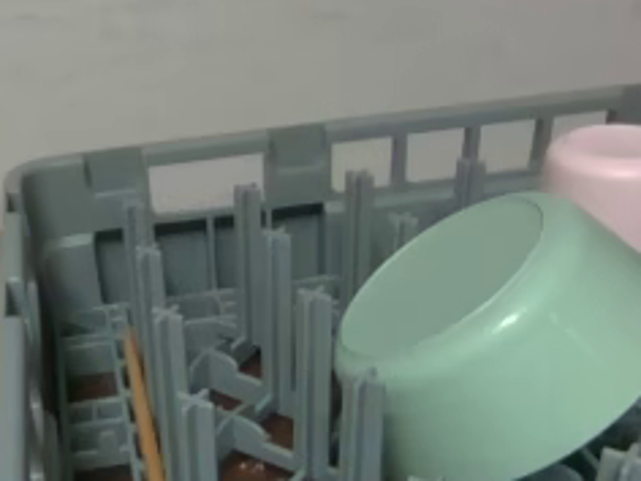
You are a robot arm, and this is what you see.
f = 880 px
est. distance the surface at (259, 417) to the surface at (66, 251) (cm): 13.9
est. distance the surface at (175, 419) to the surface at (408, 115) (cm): 22.6
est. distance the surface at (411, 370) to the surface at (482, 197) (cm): 20.5
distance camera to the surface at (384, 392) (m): 0.290
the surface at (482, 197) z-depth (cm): 48.6
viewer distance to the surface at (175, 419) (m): 0.331
